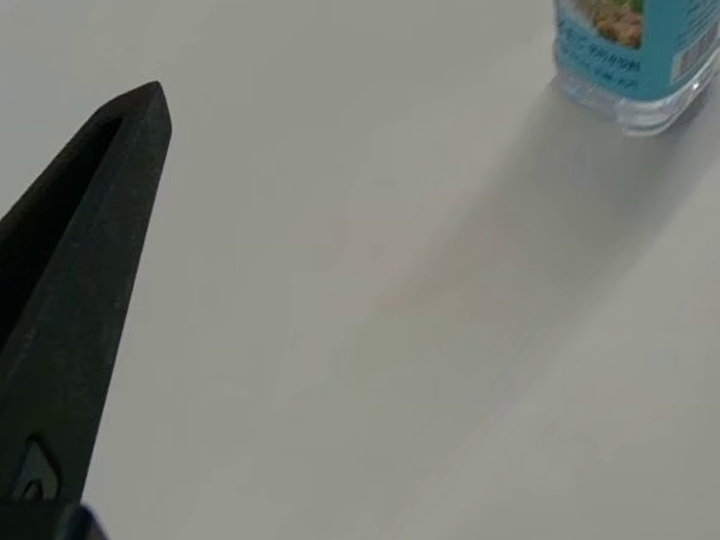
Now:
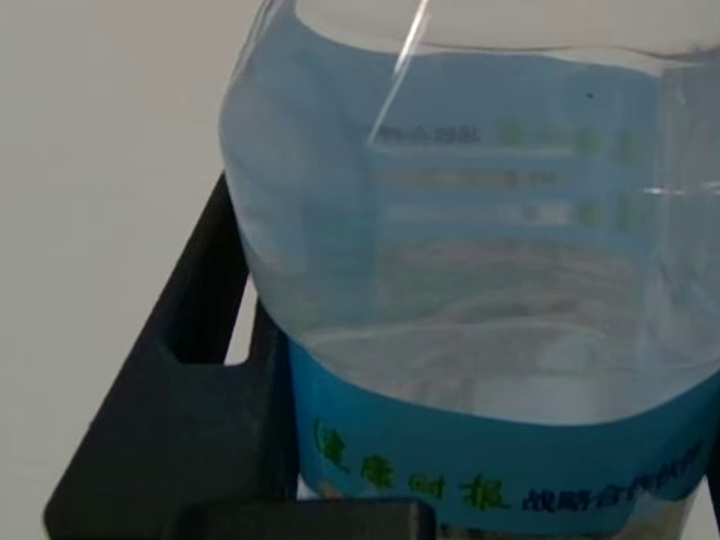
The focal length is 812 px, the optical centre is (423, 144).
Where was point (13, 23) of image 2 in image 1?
out of view
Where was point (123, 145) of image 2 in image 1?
out of view
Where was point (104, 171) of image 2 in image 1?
out of view
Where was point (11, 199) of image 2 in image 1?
out of view
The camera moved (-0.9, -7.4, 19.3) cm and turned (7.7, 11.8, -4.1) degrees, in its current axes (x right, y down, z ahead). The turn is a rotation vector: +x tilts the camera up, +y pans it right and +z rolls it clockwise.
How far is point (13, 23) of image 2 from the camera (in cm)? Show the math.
Match in image 1: out of view, so can't triangulate
Depth by eye ≈ 28.2 cm
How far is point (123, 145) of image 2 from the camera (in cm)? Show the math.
Match in image 1: out of view, so can't triangulate
Depth by eye ≈ 24.6 cm
